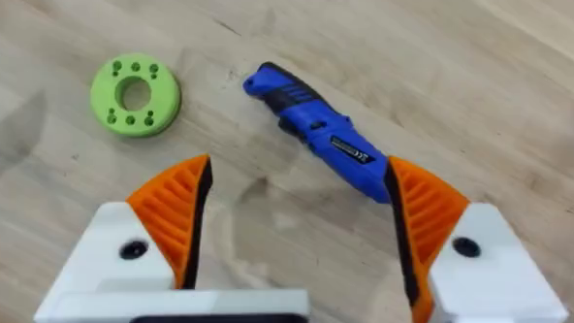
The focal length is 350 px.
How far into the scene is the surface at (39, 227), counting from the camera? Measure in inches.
15.2 inches or so.
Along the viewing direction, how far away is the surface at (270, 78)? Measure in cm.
33.8 centimeters, roughly.
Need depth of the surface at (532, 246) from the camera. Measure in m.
Roughly 0.405 meters from the viewpoint.
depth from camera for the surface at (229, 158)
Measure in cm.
About 39.0 centimeters from the camera.
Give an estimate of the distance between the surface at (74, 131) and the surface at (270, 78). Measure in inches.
~8.7 inches
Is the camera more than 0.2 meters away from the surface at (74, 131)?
Yes.
